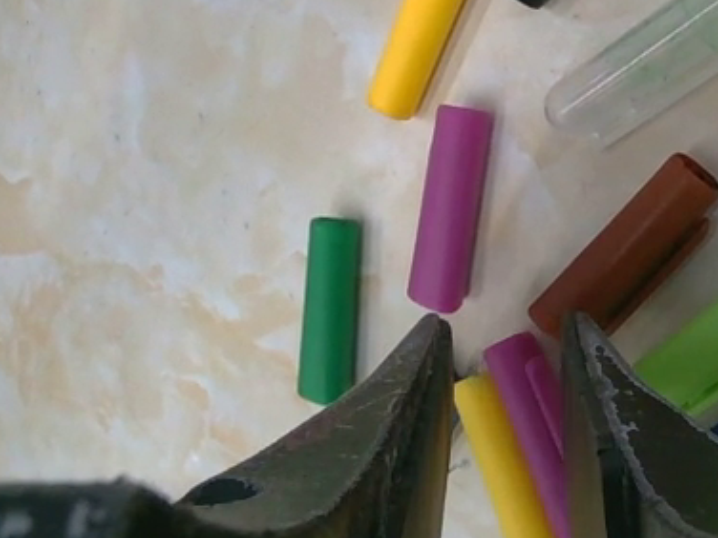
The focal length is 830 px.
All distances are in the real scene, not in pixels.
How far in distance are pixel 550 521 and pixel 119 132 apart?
0.17 metres

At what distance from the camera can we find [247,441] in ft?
0.75

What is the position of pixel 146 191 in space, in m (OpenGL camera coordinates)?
(-0.058, 0.022, -0.249)

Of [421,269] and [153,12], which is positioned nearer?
[421,269]

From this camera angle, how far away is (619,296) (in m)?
0.14

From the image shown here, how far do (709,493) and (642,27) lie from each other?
93 millimetres

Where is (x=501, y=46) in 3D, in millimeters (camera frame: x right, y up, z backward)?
(29, 46, -165)

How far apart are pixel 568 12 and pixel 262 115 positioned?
0.290 ft

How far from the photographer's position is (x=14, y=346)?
0.30 meters

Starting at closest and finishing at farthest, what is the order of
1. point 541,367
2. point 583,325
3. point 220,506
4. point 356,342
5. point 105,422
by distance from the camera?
point 220,506
point 583,325
point 541,367
point 356,342
point 105,422

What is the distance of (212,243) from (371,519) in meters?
0.17

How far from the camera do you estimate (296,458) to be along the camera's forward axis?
0.09m

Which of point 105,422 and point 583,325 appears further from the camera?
point 105,422

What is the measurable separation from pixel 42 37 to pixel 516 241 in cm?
18.4

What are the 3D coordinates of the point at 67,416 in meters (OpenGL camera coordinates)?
(-0.089, -0.046, -0.285)

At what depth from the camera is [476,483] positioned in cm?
18.0

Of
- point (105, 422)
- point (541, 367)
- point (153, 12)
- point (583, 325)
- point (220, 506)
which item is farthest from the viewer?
point (105, 422)

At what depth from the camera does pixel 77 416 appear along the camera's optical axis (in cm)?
28.1

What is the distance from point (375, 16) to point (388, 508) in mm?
133

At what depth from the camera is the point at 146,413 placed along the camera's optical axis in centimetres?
25.7

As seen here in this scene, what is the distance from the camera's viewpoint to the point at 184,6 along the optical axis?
232 millimetres

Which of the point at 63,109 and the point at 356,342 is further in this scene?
the point at 63,109

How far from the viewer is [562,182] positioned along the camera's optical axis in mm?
158
